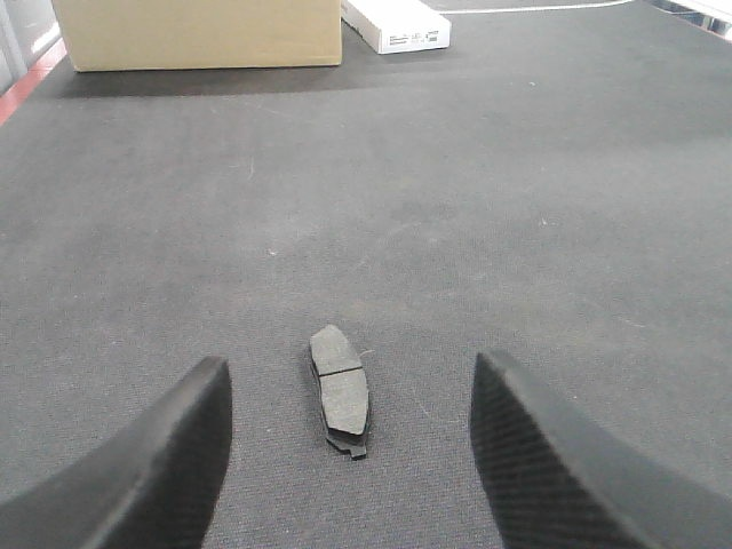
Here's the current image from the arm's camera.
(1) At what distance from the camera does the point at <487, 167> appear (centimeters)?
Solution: 67.5 cm
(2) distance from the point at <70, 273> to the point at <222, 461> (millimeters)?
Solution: 463 mm
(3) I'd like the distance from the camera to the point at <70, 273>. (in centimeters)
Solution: 51.1 cm
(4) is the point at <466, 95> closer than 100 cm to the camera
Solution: yes
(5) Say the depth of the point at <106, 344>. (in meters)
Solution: 0.439 m
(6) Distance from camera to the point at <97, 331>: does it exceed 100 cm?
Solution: no
